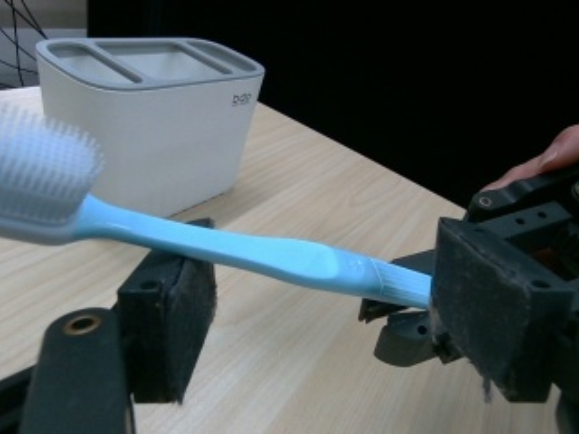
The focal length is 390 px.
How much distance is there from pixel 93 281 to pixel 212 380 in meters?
0.098

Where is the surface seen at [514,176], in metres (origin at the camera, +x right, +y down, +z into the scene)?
(0.096, -0.017, 0.166)

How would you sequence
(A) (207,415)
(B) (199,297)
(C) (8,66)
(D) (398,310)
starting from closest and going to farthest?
(B) (199,297), (D) (398,310), (A) (207,415), (C) (8,66)

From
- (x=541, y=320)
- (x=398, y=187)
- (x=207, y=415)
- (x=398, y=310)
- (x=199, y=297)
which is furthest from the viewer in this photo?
(x=398, y=187)

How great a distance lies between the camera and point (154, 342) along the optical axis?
70mm

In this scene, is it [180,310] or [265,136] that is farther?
[265,136]

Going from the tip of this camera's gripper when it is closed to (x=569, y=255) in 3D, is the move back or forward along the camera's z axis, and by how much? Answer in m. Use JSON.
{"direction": "forward", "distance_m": 0.040}

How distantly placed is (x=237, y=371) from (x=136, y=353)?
0.161m

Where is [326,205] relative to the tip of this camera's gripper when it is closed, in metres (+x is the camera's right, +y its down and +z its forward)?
(0.025, -0.019, 0.268)

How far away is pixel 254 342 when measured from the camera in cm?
23.7

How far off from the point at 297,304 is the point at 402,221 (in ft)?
0.570

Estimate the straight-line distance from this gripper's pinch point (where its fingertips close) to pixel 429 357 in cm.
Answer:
5.4

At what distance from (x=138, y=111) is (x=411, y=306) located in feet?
0.589

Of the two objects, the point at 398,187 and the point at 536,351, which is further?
the point at 398,187

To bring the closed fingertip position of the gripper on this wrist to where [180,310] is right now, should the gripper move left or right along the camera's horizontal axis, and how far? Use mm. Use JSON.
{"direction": "left", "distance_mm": 31}

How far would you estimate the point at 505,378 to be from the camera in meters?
0.072

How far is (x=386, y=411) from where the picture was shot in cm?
22.5

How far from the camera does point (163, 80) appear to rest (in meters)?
0.227

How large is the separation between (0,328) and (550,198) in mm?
269

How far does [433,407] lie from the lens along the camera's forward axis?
0.235m

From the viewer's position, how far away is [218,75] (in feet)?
0.858

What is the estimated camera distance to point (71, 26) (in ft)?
4.732

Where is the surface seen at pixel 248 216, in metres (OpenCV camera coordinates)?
(-0.034, -0.001, 0.334)

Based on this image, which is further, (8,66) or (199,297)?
(8,66)

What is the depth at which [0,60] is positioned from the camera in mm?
1747

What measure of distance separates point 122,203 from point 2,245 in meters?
0.076

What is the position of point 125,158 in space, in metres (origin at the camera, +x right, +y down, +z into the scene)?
(-0.098, -0.035, 0.235)
